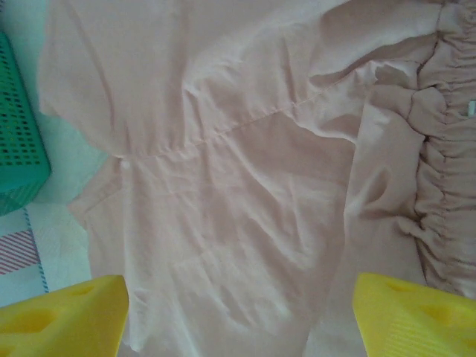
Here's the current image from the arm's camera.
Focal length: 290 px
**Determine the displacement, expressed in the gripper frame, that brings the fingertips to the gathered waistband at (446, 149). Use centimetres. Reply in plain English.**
8.6 cm right, 3.1 cm up and 4.5 cm forward to reach the gathered waistband at (446, 149).

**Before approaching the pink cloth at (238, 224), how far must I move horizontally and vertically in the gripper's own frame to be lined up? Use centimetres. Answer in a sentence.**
Aligning the claw with the pink cloth at (238, 224) in the gripper's own frame takes 0.1 cm right and 6.7 cm down.

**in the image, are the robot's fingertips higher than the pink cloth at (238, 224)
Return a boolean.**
False.

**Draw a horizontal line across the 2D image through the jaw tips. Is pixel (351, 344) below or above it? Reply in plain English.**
In the 2D image, pixel (351, 344) is below the jaw tips.

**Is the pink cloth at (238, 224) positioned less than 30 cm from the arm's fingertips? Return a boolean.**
True

